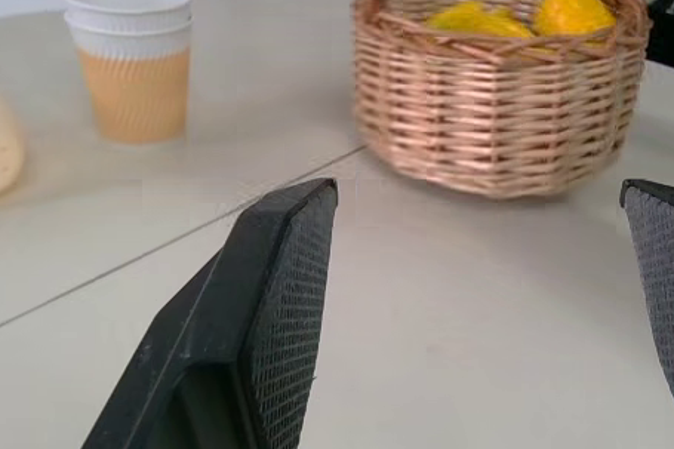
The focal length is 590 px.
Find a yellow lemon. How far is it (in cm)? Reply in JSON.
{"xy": [569, 11], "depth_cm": 38.0}
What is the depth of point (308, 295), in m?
0.08
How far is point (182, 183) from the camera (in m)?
0.36
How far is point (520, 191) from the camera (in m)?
0.35
